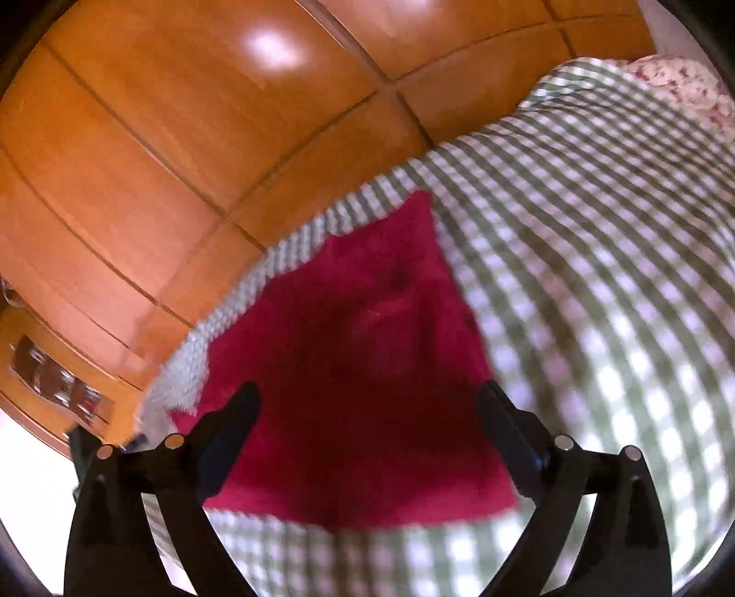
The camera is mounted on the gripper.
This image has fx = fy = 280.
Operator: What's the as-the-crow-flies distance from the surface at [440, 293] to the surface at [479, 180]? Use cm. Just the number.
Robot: 18.2
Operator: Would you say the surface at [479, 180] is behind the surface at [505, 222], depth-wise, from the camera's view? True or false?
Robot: true
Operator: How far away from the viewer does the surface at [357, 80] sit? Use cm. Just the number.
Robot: 35.3
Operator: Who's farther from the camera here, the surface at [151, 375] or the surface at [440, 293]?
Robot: surface at [151, 375]
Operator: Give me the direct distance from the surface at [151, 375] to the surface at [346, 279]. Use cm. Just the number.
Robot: 113.9
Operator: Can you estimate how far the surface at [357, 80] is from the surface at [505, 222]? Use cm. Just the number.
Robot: 34.3
